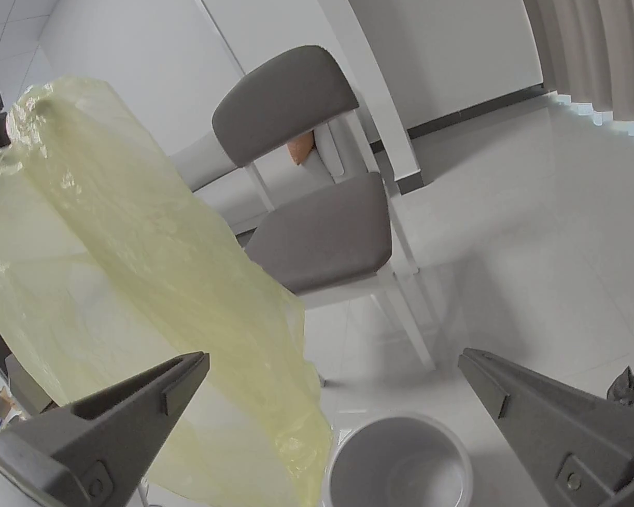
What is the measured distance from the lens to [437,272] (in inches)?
34.74

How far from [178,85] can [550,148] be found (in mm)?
2667

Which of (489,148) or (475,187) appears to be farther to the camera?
(489,148)

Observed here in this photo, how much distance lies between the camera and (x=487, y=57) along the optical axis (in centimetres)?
131.2

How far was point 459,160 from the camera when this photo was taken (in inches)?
51.91

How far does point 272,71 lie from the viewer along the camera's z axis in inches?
22.42

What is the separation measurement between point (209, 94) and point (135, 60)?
84.0cm

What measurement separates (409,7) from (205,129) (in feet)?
6.094

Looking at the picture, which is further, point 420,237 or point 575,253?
point 420,237

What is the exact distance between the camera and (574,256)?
612 millimetres

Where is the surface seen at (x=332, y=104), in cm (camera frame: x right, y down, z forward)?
(3.5, -35.6, 58.7)

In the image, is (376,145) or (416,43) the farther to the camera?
(376,145)

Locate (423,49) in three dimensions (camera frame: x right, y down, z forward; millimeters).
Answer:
(701, -1338, 1397)

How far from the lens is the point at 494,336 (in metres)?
0.623

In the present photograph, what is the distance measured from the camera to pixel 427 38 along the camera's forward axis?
1.341 m

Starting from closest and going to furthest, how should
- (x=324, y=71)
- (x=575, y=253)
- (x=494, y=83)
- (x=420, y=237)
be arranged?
(x=324, y=71) < (x=575, y=253) < (x=420, y=237) < (x=494, y=83)

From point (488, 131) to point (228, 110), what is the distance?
156.4cm

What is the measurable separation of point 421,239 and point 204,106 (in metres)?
2.027

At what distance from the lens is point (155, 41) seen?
163.1 centimetres

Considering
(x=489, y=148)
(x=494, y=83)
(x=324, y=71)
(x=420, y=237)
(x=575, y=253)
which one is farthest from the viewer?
(x=494, y=83)

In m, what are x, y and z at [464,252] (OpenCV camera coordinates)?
(0.522, 0.006, 0.877)

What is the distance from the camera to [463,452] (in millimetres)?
310

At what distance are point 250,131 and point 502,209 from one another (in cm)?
96.1
